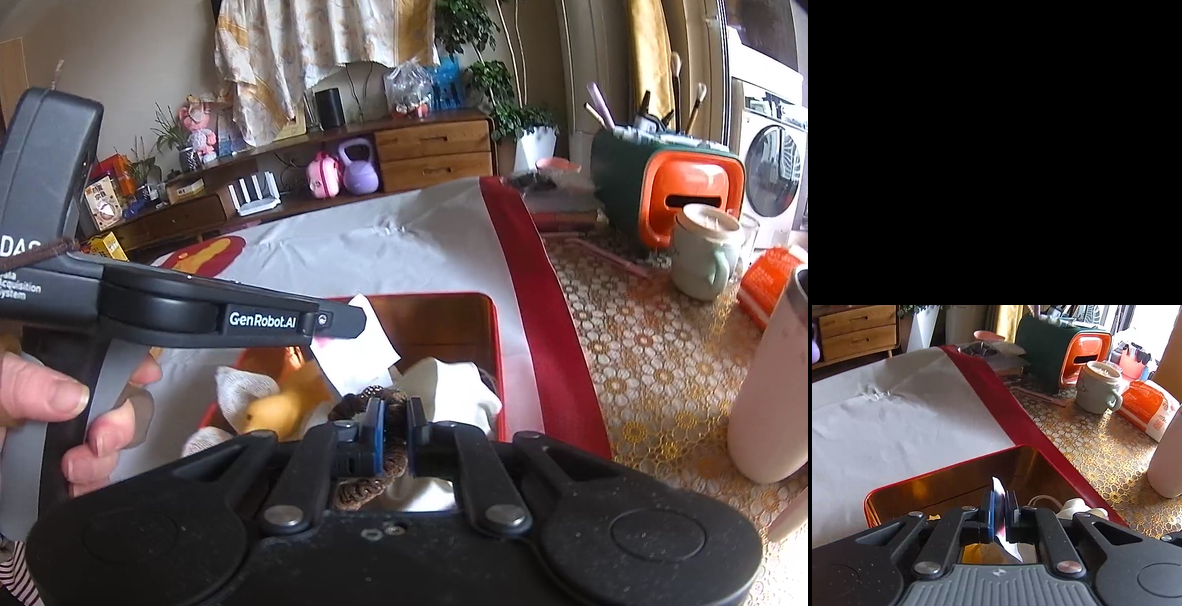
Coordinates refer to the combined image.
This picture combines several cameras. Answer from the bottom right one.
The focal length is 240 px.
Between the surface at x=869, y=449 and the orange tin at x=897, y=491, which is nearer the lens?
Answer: The orange tin at x=897, y=491 is nearer.
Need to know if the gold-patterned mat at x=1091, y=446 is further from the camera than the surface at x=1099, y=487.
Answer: yes
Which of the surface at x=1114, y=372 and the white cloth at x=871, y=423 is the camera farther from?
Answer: Probably the surface at x=1114, y=372.
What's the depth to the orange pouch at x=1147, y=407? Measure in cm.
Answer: The depth is 40.5 cm.
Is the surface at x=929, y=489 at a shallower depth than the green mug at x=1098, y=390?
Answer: yes
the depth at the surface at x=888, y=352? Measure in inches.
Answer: Its depth is about 53.9 in.
